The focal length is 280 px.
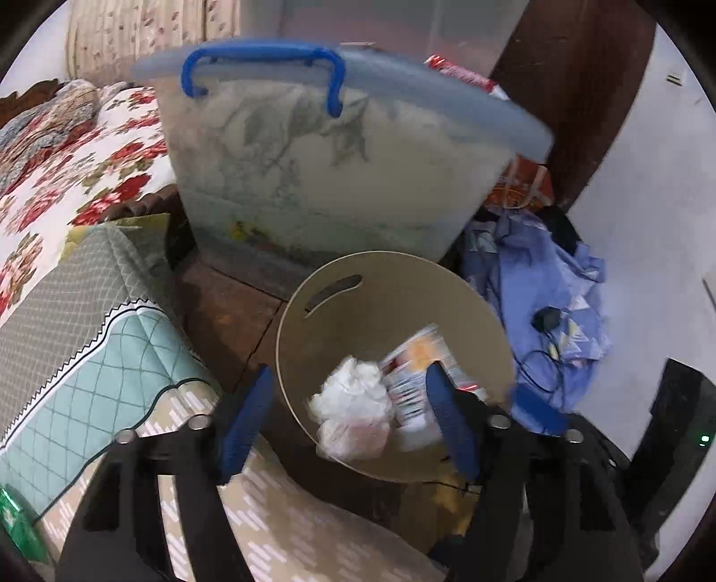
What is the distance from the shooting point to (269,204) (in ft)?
0.919

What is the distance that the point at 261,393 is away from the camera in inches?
3.82

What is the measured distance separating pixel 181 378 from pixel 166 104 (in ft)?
0.977

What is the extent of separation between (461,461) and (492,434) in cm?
1.3

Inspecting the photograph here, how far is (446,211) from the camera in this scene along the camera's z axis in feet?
0.777

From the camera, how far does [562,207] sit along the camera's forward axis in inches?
29.48

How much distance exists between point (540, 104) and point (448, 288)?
0.904 m

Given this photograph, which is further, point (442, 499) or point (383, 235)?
point (442, 499)

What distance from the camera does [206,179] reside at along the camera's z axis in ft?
0.917

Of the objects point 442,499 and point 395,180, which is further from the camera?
point 442,499

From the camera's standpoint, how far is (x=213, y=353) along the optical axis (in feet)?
1.280

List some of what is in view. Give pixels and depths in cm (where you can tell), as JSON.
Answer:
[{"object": "printed wrapper", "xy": [414, 372]}, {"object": "beige bin", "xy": [470, 305], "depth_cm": 26.9}]

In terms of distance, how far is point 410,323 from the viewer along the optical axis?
32.2 centimetres

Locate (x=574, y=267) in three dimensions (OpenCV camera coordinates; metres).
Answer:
(0.572, -0.084, 0.530)

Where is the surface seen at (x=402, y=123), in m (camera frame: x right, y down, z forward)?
(0.038, -0.132, 0.172)

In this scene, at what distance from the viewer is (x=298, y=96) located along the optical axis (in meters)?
0.172

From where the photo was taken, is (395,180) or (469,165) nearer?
(469,165)

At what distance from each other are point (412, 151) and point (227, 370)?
379mm
